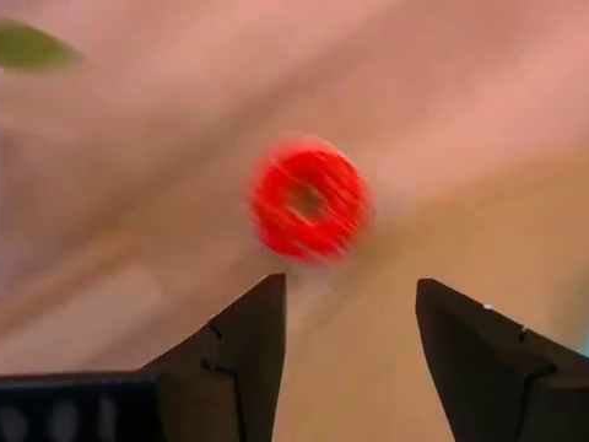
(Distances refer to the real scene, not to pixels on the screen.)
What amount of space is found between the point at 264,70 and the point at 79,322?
152mm

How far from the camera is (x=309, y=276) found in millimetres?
197

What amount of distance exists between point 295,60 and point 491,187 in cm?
12.1

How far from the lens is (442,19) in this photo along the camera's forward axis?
20.7 centimetres

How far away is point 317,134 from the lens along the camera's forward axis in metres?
0.20

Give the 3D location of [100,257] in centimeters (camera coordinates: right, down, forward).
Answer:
(-9.3, 1.7, 19.6)

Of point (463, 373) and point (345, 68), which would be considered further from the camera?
point (345, 68)

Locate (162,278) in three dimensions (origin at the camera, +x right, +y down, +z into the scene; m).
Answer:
(-0.063, 0.028, 0.196)

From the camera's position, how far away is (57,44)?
202 millimetres

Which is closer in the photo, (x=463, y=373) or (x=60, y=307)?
(x=463, y=373)

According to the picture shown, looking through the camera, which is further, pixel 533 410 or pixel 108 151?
pixel 108 151

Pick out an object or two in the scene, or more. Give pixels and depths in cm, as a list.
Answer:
- tiny red donut (307, 200): 18.2 cm

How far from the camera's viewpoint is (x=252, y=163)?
0.20 m

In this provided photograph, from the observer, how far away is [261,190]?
0.18m

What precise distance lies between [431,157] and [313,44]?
8.4 cm

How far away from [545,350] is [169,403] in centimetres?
6.2

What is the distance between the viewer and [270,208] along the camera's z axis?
18.2 centimetres

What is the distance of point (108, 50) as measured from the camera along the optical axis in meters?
0.20
